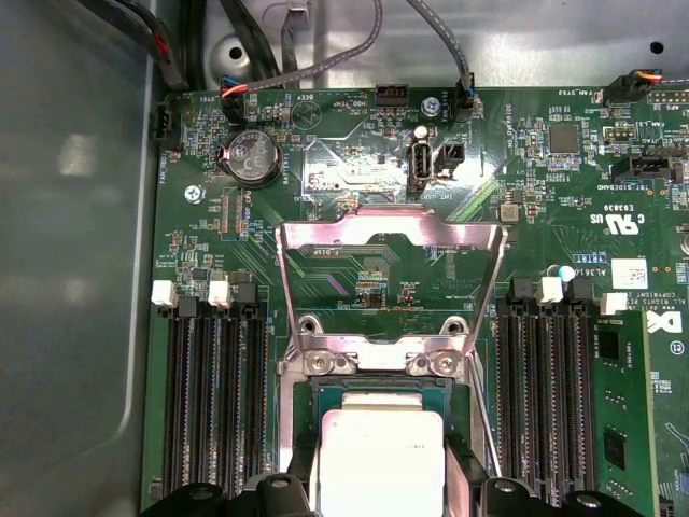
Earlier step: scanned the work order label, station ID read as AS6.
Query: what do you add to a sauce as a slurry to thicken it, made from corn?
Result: Cornstarch
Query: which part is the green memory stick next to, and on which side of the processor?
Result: The memory stick is next to the black DIMM slots to the right of the processor.
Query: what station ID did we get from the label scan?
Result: AS6
Query: Distance of pixel <367, 308> from the lens (inches)? Number only.
Result: 6.4
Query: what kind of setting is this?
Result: It's the inside of a metal computer chassis with a green motherboard installed.
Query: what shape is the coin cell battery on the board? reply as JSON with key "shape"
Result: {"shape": "round"}
Query: How far from the camera would you say the cpu cover near <324, 239> is (inches)? Number only.
Result: 4.5
